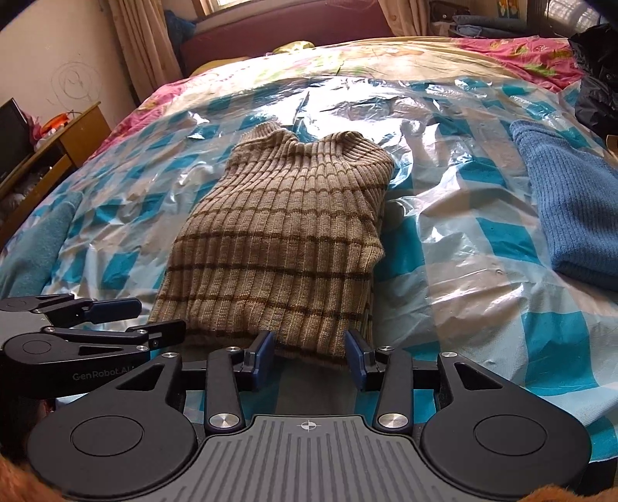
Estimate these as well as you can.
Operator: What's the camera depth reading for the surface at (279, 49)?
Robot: I'd estimate 1.548 m.
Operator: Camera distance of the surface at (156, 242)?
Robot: It's roughly 0.324 m from the lens.
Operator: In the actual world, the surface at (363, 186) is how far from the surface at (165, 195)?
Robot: ~0.303 m
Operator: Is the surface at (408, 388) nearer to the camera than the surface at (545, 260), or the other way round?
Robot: The surface at (408, 388) is closest.
